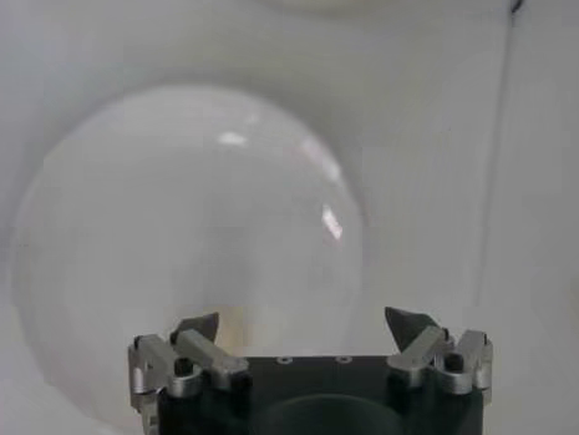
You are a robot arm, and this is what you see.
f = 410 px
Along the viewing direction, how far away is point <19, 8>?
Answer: Approx. 32.7 centimeters.
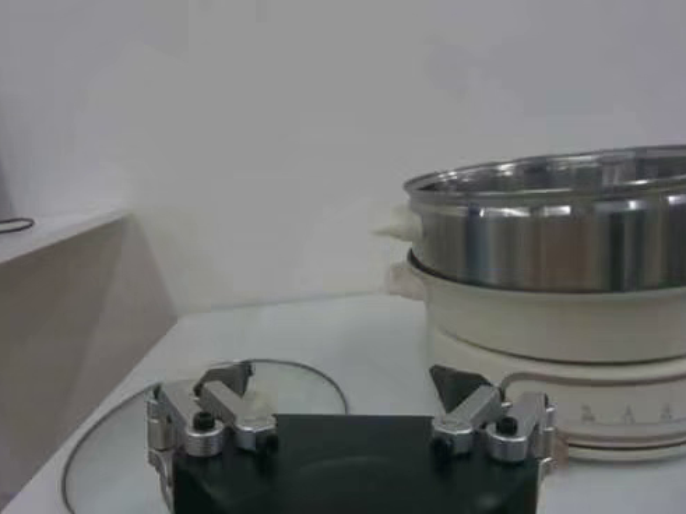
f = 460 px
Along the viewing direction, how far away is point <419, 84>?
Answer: Approx. 72.6 centimeters.
